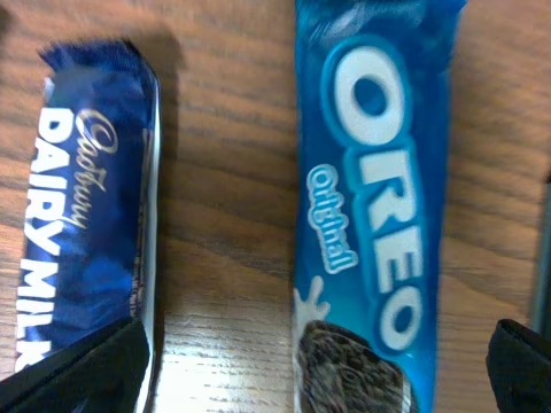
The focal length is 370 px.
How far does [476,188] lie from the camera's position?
0.478 feet

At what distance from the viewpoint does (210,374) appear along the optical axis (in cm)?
13.8

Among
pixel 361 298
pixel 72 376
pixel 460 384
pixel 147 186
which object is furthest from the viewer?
pixel 460 384

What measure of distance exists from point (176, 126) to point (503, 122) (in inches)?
5.16

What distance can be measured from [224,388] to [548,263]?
0.140 m

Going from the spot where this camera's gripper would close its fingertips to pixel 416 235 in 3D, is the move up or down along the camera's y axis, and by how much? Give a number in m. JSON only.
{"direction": "up", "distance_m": 0.026}

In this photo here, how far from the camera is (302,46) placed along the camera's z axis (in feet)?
0.386

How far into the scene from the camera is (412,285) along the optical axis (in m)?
0.100

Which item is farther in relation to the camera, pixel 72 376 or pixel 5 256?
pixel 5 256

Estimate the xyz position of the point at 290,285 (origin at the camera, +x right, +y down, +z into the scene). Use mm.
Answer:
(6, 29, 140)

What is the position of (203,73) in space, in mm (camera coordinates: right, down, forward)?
(-25, -48, 137)

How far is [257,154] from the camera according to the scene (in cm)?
13.9

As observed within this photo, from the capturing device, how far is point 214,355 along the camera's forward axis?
0.138 meters

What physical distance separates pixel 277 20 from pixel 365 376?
125 mm

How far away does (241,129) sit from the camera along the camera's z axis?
0.138 meters

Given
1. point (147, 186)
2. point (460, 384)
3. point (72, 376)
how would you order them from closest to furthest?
1. point (72, 376)
2. point (147, 186)
3. point (460, 384)

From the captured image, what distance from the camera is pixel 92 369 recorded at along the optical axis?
78 mm

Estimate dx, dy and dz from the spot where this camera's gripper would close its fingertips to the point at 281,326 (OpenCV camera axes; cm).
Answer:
(-0.7, 1.1, 4.5)

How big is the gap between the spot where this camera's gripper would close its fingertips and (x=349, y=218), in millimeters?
34

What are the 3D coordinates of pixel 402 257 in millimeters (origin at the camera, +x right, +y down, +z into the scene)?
(35, 14, 100)

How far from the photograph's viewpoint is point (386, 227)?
10.1cm

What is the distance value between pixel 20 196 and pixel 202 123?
6.5cm

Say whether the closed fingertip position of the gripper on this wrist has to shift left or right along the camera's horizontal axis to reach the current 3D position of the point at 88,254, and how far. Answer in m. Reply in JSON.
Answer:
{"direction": "left", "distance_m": 0.062}

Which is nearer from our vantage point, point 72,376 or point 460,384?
point 72,376

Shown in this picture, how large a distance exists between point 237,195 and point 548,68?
0.470ft

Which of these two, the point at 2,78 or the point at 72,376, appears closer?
the point at 72,376

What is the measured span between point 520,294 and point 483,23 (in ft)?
0.378
